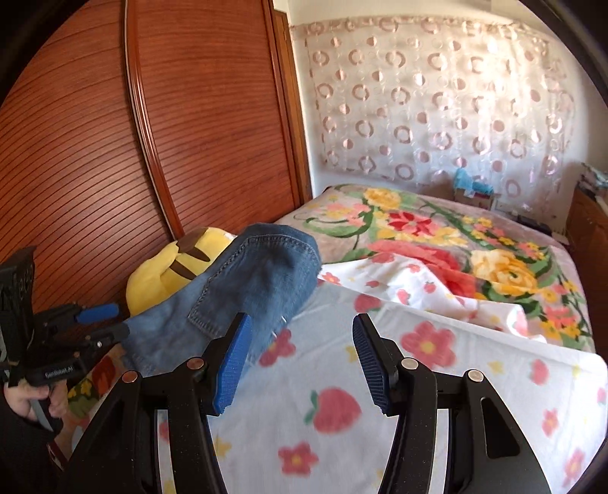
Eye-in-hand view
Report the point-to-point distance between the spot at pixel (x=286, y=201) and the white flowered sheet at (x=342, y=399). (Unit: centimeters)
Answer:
About 101.7 cm
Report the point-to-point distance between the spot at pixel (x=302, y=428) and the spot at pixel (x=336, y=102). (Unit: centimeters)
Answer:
About 182.7 cm
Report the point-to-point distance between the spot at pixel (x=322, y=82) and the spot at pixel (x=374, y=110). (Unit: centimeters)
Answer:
About 45.0 cm
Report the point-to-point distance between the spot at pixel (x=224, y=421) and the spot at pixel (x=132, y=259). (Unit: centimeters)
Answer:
About 59.5 cm
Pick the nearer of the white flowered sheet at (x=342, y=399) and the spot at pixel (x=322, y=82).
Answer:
The white flowered sheet at (x=342, y=399)
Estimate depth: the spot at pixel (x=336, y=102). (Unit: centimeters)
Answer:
About 143.7 cm
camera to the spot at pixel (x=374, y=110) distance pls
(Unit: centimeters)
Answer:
About 131.8 cm
